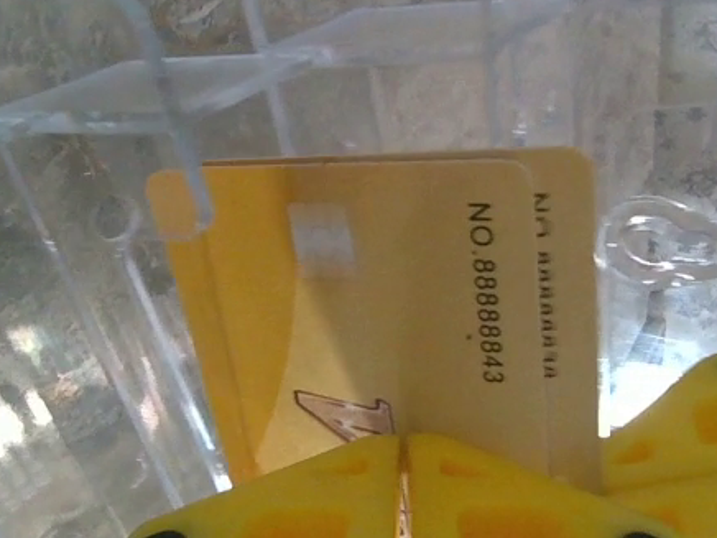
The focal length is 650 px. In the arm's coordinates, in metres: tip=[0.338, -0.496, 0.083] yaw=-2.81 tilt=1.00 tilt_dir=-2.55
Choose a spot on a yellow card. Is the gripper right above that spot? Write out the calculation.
Yellow card: pixel (359, 295)
Spot straight below the gripper: (295, 426)
Gap right in the picture: about -0.004 m
Gap up in the picture: about 0.027 m
Picture right, in the arm's axes = (cos(yaw), sin(yaw)) = (cos(-2.81), sin(-2.81)) = (-0.946, -0.326)
Picture up, in the arm's axes = (-sin(yaw), cos(yaw)) = (0.326, -0.946)
Move = gap right * picture right + gap up * picture up = -0.004 * (-0.946, -0.326) + 0.027 * (0.326, -0.946) = (0.013, -0.024) m
Target = tip + move = (0.338, -0.496) + (0.013, -0.024) = (0.351, -0.520) m
Distance to move = sqrt(0.013^2 + (-0.024)^2) = 0.027 m
Lined up (within 0.02 m)? 0.027 >= 0.02, so no
